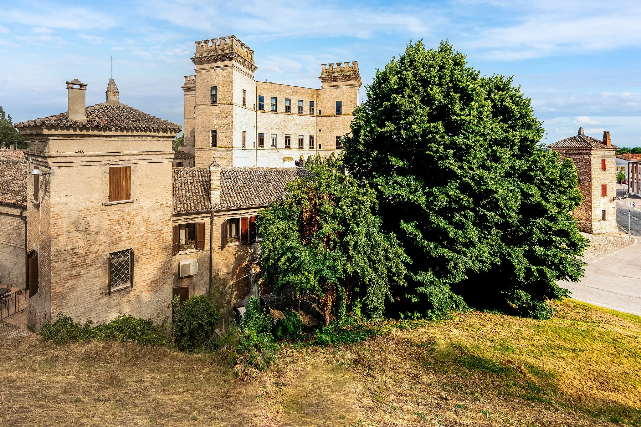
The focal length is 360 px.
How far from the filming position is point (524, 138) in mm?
20703

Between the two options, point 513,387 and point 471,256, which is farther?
point 471,256

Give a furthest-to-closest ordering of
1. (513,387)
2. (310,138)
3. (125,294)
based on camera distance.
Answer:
(310,138) → (125,294) → (513,387)

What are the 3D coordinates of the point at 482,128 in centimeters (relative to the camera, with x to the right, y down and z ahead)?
(747, -391, 1648)

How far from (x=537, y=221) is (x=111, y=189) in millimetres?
20820

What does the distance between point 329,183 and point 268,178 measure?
27.5 ft

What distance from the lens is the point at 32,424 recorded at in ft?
25.0

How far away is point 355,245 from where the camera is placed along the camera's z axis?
14492 mm

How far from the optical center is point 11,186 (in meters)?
18.1

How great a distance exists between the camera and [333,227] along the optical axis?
14.6 metres

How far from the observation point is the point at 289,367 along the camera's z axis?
11.8 m

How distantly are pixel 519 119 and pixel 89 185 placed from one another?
2221cm

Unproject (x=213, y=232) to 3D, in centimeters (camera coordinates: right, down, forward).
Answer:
(-574, 101, 1922)

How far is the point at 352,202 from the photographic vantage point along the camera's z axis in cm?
1555

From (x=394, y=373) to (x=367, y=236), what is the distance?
5381 millimetres

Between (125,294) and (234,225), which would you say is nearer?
(125,294)

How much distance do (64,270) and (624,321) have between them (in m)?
26.6

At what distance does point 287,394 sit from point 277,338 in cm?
647

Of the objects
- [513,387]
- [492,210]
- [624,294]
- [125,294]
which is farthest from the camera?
[624,294]

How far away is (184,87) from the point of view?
145ft

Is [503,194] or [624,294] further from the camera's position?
[624,294]

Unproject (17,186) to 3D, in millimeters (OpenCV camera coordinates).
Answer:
(-15196, -1368, 17984)

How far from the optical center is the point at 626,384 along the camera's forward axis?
12516mm
